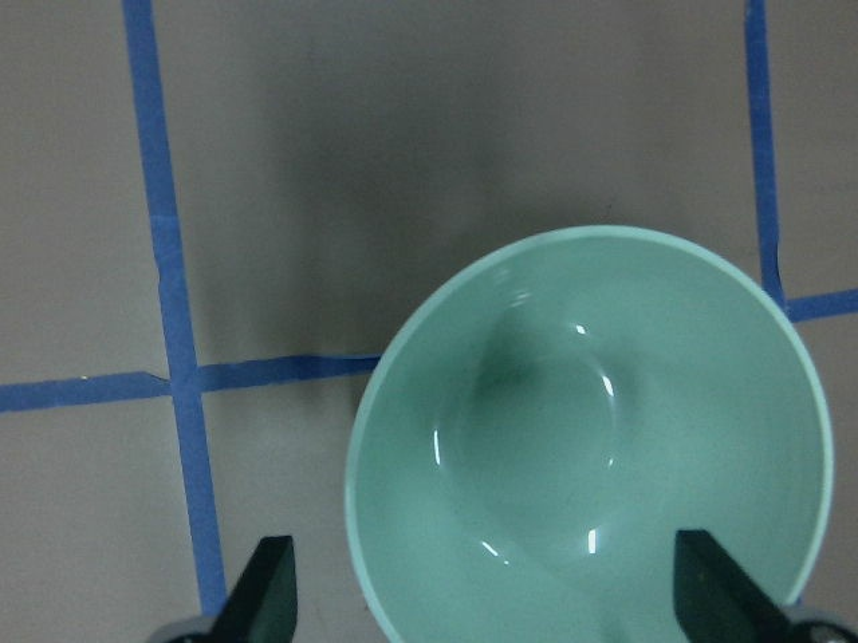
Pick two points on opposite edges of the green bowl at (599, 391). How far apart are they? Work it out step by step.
Real span ≈ 14.2 cm
Edge pixels: (353, 434), (830, 434)
Apparent span = 830 - 353 = 477 px
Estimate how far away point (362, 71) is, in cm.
22.8
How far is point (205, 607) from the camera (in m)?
0.23
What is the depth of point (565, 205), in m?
0.24
